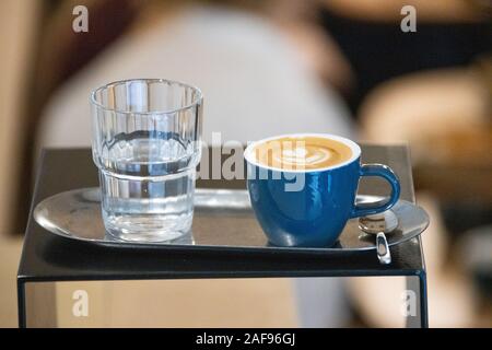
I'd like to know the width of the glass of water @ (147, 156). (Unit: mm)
76
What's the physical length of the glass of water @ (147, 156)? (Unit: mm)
114
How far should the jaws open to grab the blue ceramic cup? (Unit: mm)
77
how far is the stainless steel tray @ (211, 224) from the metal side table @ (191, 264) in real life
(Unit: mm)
68
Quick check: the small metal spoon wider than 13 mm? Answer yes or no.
yes
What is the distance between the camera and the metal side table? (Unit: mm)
1046
